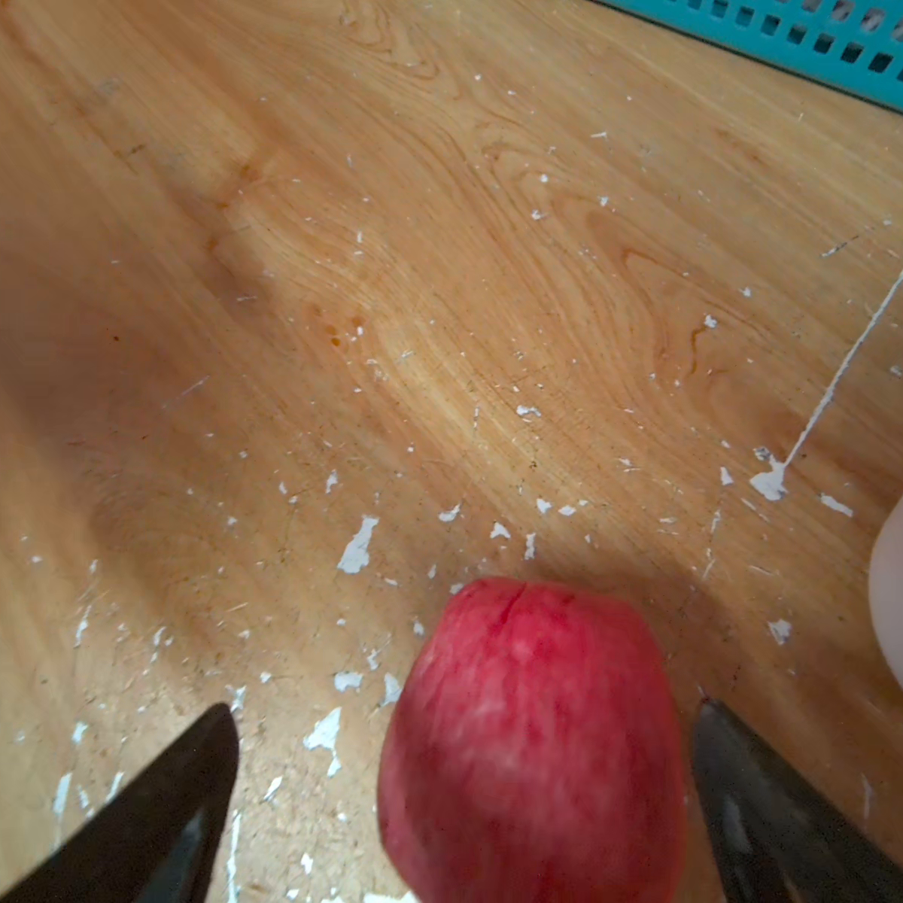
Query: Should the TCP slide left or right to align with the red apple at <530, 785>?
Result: right
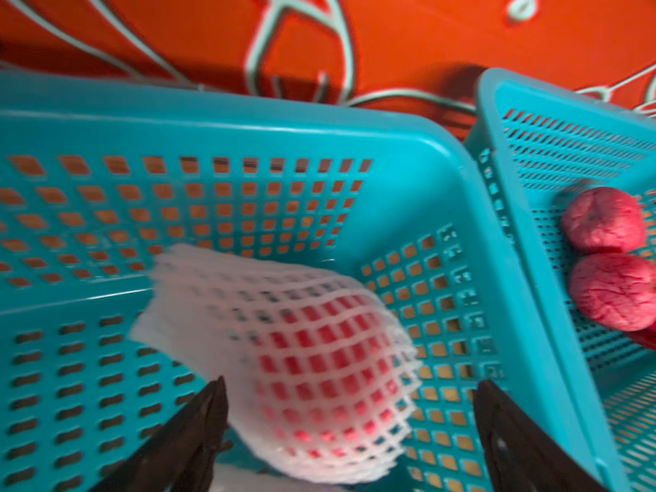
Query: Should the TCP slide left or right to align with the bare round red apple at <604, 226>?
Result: right
